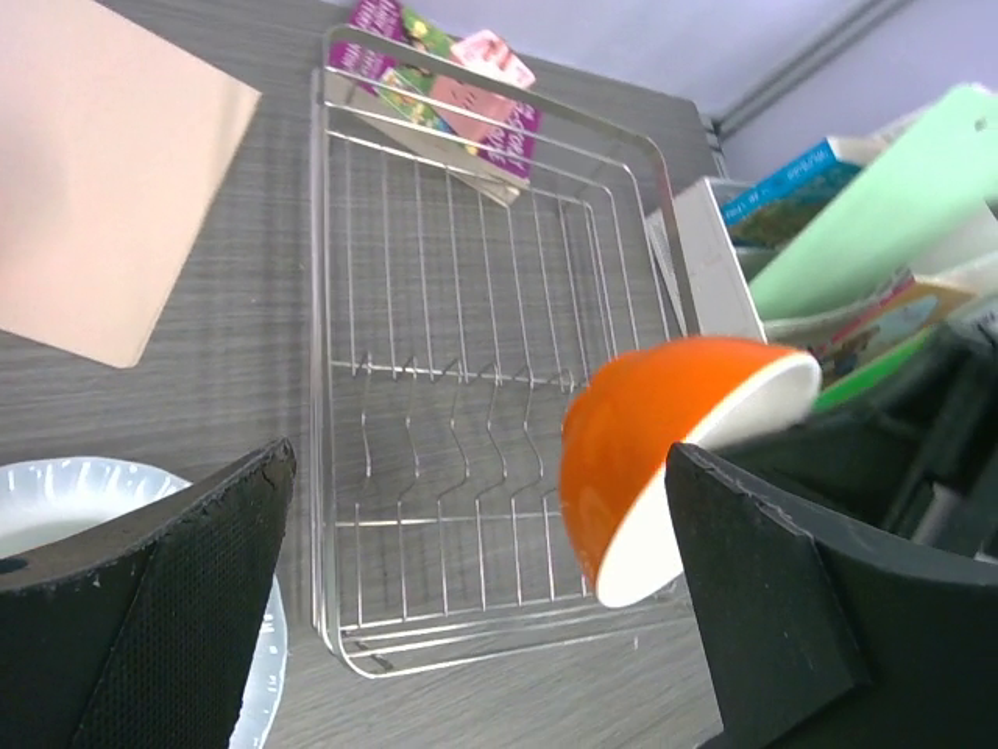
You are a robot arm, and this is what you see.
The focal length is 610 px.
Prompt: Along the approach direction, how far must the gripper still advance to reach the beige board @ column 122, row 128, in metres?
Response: Approx. 0.312 metres.

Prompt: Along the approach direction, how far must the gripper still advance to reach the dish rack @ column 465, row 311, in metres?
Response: Approx. 0.296 metres.

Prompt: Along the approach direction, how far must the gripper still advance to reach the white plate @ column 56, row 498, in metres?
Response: Approx. 0.069 metres.

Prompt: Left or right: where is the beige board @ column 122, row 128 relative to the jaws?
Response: left

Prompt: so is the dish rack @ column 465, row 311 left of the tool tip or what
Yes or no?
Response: yes

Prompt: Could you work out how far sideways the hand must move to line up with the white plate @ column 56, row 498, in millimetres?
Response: Close to 221 millimetres left.

